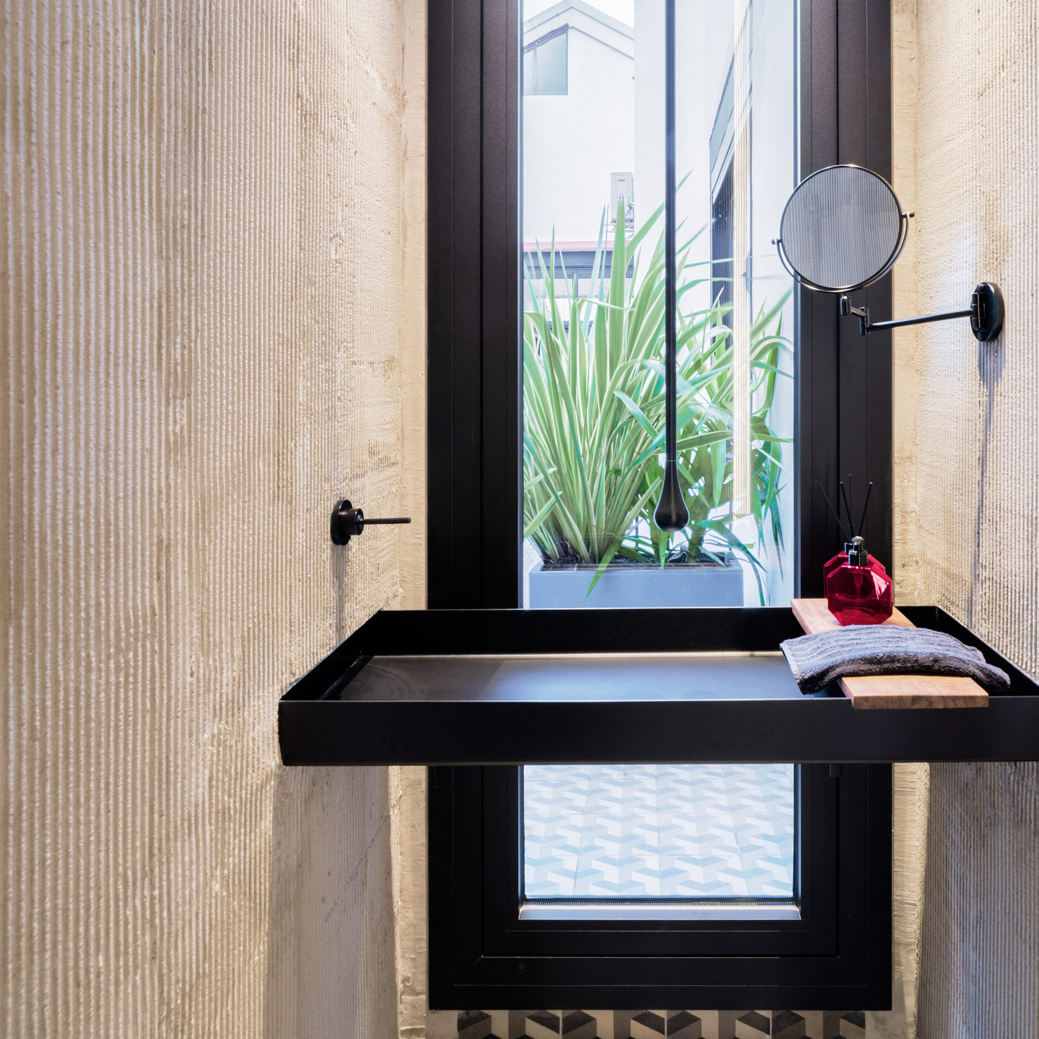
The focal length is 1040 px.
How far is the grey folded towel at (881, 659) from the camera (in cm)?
132.7
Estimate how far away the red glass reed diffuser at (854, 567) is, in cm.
158.9
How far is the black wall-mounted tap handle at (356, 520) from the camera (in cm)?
151.9
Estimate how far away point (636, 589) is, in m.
1.91
